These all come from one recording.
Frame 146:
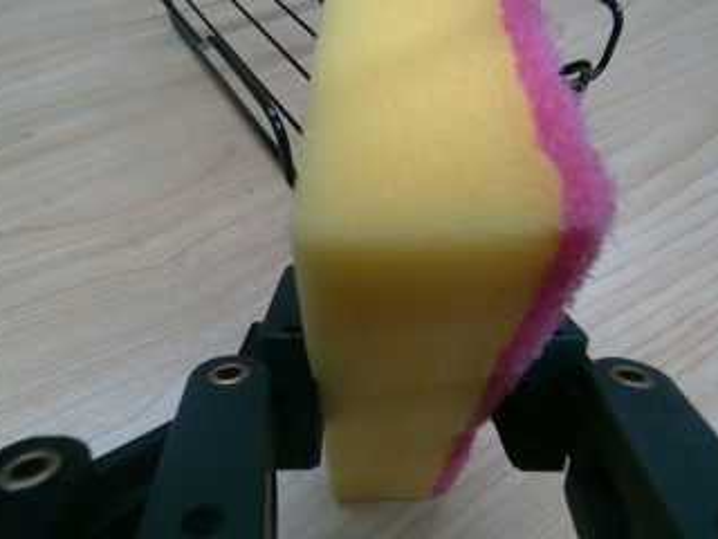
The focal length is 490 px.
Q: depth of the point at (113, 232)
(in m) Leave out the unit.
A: 0.184
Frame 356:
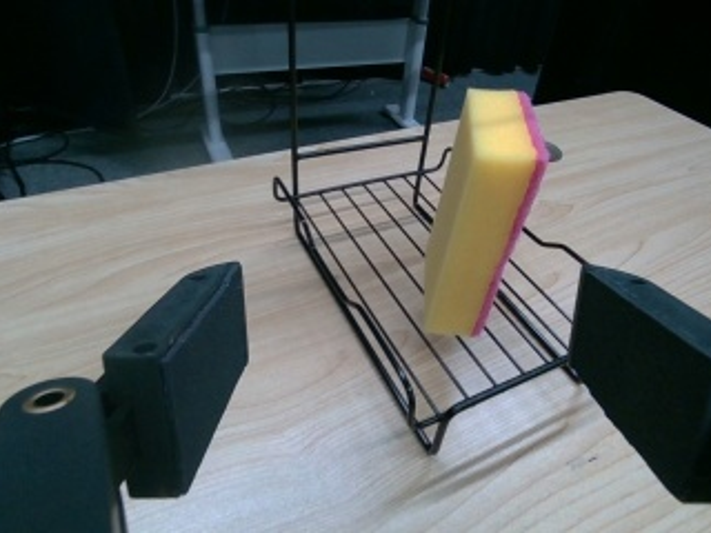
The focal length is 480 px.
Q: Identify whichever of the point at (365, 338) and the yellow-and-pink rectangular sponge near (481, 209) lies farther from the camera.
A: point at (365, 338)
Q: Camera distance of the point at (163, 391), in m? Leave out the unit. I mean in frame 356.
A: 0.064
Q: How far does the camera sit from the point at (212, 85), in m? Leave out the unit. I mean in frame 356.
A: 1.440
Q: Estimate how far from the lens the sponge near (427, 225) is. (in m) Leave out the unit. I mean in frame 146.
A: 0.038
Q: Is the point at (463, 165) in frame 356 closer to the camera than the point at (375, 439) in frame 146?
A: No
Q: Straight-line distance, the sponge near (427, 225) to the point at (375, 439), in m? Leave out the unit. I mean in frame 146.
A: 0.049
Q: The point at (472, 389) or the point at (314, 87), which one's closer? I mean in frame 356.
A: point at (472, 389)
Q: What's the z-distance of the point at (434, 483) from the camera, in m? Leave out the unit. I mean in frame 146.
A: 0.096
